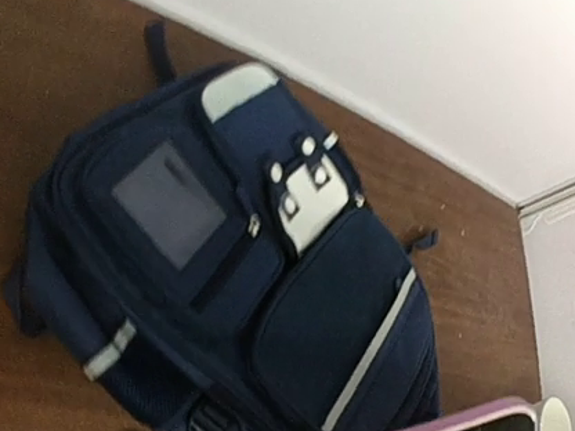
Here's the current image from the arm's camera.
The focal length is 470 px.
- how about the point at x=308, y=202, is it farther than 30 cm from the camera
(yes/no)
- Yes.
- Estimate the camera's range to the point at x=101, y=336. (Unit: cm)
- 30.9 cm.
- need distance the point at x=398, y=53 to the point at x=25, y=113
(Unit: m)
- 0.489 m.
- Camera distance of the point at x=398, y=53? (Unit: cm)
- 62.8 cm.
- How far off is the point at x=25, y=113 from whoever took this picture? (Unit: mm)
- 415 mm.
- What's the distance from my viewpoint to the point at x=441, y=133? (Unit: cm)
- 76.8 cm.
